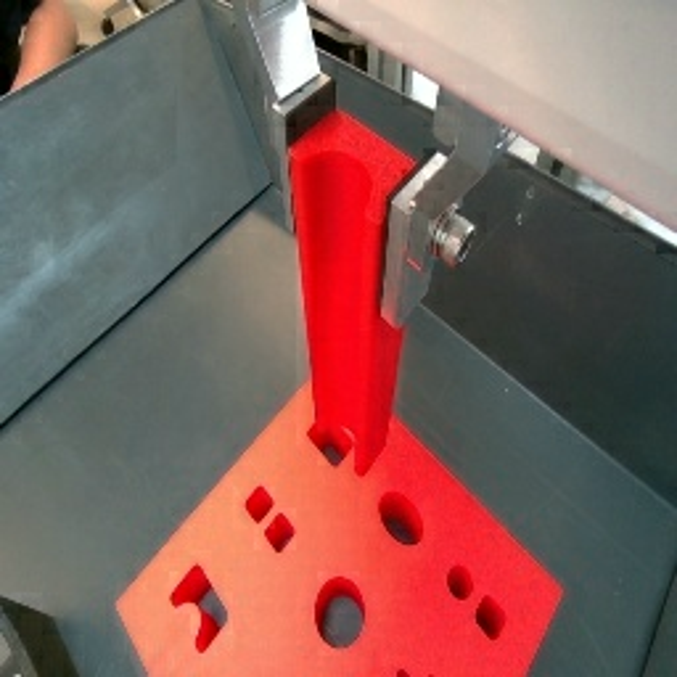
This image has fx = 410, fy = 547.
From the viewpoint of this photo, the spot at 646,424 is 0.329 m away.
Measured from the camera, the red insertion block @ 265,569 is 0.300 m away.
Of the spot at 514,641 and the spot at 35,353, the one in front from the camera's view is the spot at 514,641.
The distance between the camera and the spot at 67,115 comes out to 0.459 m.
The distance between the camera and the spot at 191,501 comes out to 0.377 m.
